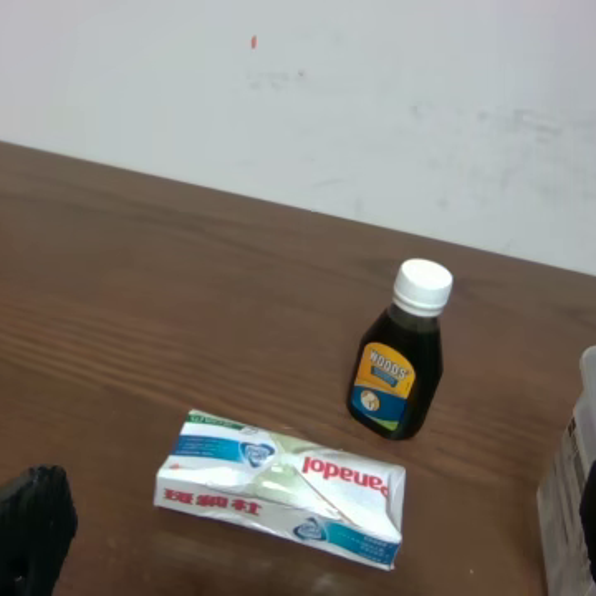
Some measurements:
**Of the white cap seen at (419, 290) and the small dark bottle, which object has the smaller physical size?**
white cap

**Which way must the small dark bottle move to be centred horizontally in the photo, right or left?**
left

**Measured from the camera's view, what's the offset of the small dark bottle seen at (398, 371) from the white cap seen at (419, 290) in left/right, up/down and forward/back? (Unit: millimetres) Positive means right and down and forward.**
(-8, 47, 24)

